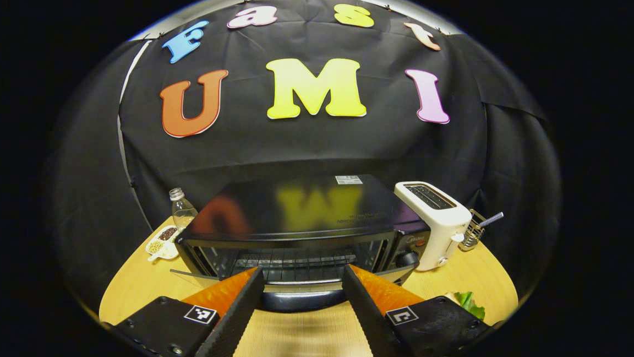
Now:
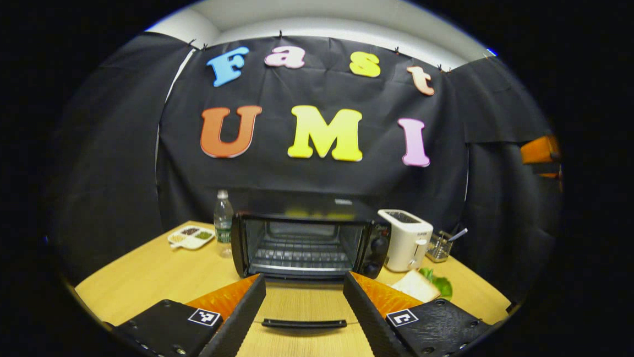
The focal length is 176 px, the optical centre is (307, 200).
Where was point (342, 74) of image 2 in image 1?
[327, 24]
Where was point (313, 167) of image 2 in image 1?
[304, 129]
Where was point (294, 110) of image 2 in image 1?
[270, 65]
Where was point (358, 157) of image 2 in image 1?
[361, 113]
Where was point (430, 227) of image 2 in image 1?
[467, 213]
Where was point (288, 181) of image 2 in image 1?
[273, 151]
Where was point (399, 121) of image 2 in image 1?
[407, 71]
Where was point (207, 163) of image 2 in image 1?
[175, 146]
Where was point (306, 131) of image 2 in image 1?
[289, 86]
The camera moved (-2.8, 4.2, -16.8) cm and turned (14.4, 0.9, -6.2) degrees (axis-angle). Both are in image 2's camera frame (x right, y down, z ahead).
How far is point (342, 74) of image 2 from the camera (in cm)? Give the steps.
Match in image 1: (327, 24)
Lens distortion: too large to triangulate
Estimated depth: about 68.2 cm
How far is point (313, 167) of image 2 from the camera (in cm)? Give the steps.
Match in image 1: (304, 129)
Lens distortion: too large to triangulate
Estimated depth: about 76.5 cm
